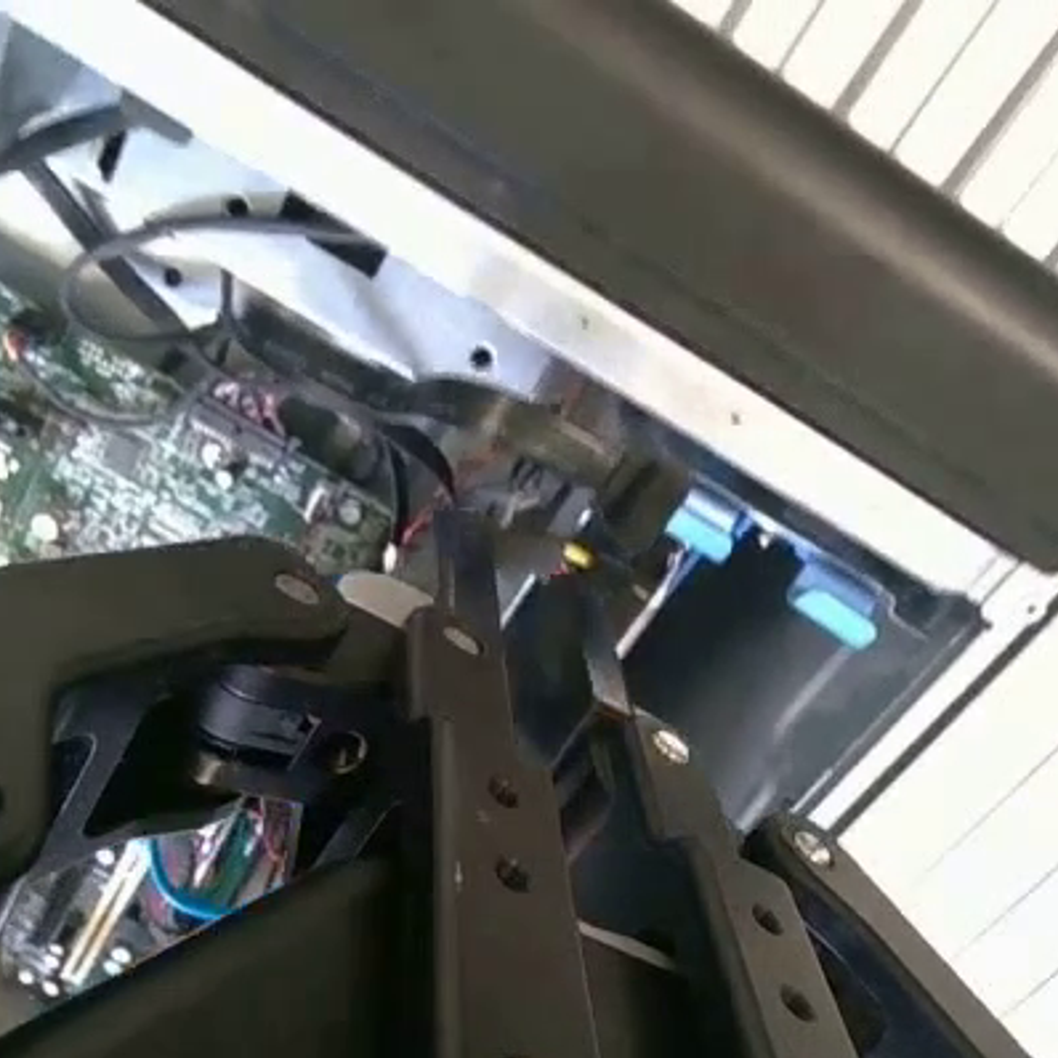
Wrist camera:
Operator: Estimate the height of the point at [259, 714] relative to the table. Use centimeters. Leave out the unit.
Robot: 23.6
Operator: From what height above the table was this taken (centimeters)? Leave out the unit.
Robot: 32.5
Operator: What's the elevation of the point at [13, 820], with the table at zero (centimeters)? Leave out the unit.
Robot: 27.0
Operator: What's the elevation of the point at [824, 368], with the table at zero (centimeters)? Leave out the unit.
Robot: 16.2
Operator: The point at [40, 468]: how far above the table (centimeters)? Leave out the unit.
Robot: 0.0
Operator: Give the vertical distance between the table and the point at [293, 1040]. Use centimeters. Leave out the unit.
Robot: 27.5
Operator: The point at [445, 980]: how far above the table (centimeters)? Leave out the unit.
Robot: 27.2
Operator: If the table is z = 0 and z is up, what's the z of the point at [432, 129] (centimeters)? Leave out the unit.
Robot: 15.8
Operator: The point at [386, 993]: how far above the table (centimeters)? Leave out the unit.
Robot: 26.8
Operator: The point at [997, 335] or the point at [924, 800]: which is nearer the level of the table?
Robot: point at [924, 800]
